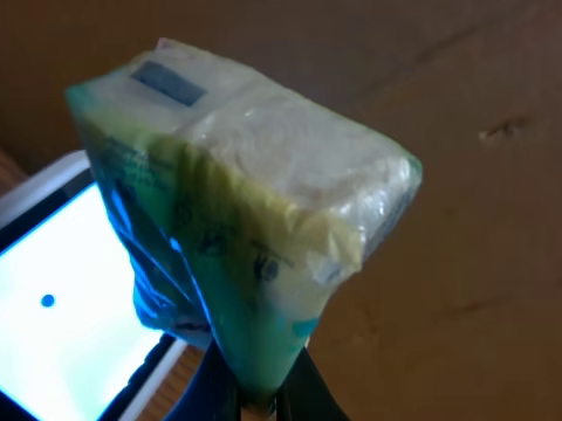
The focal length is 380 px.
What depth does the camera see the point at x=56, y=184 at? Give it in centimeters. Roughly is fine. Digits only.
13
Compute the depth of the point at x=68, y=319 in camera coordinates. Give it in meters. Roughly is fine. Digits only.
0.12
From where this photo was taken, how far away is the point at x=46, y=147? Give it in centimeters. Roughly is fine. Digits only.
20
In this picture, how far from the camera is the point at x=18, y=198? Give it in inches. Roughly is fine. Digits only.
5
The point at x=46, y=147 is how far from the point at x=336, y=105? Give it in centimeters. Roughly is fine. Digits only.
16
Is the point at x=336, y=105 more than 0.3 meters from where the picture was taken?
Nope.
